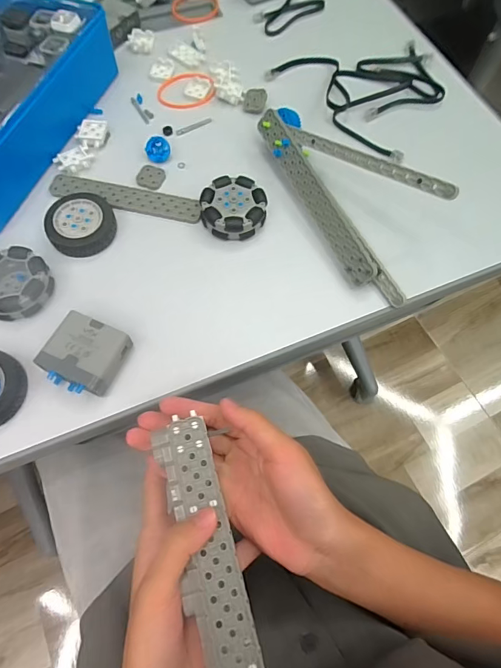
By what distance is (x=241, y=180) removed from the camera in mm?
387

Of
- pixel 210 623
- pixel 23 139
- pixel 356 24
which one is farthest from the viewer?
pixel 356 24

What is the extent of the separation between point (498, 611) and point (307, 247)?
32.3 centimetres

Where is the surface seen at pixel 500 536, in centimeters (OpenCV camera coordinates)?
(51.7, 42.0, 84.9)

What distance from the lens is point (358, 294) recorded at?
37.5 centimetres

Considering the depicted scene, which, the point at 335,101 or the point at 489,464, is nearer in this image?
the point at 335,101

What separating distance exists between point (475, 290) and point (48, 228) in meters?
1.059

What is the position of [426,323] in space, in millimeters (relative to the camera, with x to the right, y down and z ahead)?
(450, -27, 1047)

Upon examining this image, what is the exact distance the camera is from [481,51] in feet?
2.596

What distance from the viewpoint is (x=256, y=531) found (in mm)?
278

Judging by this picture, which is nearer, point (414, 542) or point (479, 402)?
point (414, 542)

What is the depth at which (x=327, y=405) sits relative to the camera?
94.0cm

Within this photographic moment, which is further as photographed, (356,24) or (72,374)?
(356,24)

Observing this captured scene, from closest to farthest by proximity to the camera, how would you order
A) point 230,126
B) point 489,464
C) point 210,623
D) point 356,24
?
1. point 210,623
2. point 230,126
3. point 356,24
4. point 489,464

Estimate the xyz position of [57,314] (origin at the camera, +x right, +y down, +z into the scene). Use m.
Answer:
(-0.166, -0.017, 0.351)

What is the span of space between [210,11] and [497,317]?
951 mm

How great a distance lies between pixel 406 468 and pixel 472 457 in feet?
0.513

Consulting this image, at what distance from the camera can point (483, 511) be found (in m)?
0.871

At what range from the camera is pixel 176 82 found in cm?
46.8

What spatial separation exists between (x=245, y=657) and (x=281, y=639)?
0.092 meters

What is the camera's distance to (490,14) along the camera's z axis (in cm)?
74.5

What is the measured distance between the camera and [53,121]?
16.07 inches

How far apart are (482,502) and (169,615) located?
2.844 feet
